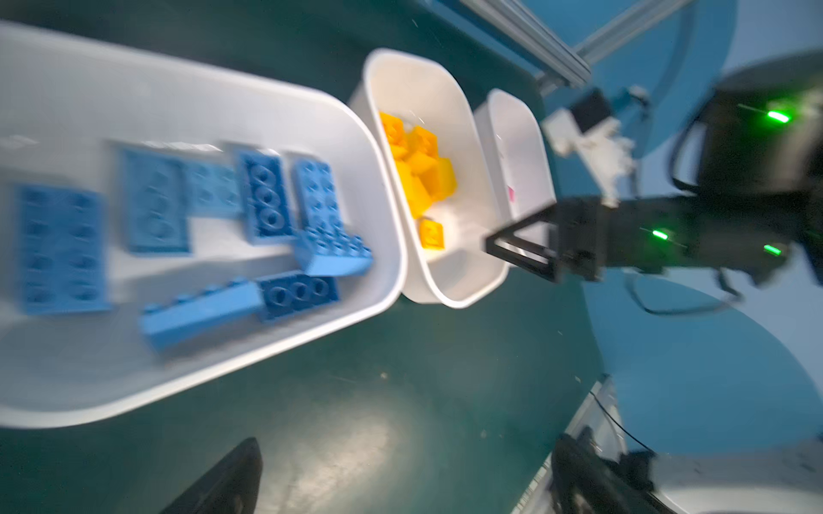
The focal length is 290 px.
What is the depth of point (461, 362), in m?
0.377
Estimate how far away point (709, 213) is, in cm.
20.3
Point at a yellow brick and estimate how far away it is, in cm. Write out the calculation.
Location: (438, 179)
Edges: (425, 188), (453, 171)
Apparent span = √((453 − 425)² + (188 − 171)²) = 33 px
Real span ≈ 4.1 cm
Distance = focal length × real span / apparent span = 290 × 4.1 / 33 = 36.0 cm
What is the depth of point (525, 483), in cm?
43.5
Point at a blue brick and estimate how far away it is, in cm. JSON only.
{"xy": [295, 293], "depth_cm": 23.0}
